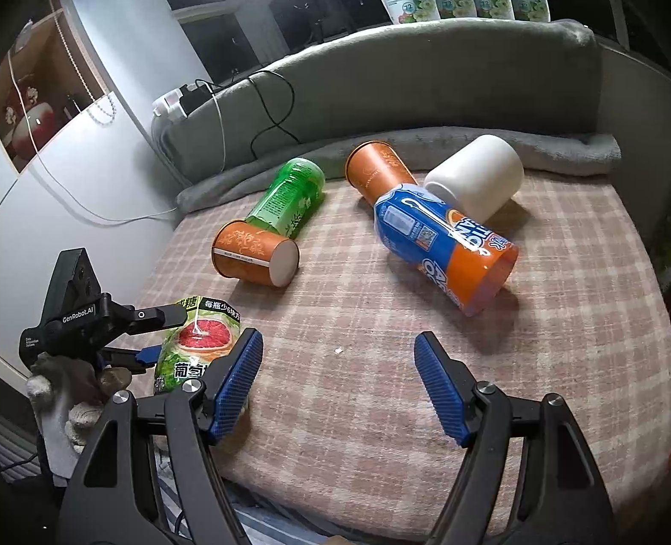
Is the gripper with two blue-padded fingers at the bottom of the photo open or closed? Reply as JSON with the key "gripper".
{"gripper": "open"}

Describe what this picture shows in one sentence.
A black gripper with blue finger pads reaches over a checked pinkish-brown cloth where cups, a blue and orange bottle and a green container lie on their sides, while another gripper at the left is at a green packet.

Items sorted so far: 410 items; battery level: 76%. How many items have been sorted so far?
410 items

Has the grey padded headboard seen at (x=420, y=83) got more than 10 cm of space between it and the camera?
Yes

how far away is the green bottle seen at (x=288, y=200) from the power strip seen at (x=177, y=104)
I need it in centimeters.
34.8

